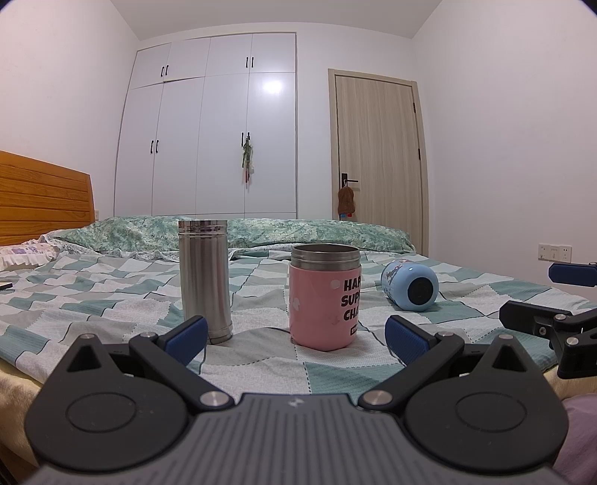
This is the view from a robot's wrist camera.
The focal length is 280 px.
Report the depth value at the point at <327, 55>. I need it in metres. Roughly is fine. -> 2.3
What distance is there between the point at <327, 55> and the point at <218, 106>? I need it in metres. Roughly is fine. -> 1.2
For the point at <153, 318> and the point at <182, 375>, how much farther from the camera is the first? I need it in metres. Roughly is fine. -> 0.3
What's the camera's distance to the point at <218, 106>? I need it in metres. Roughly is fine. -> 2.3
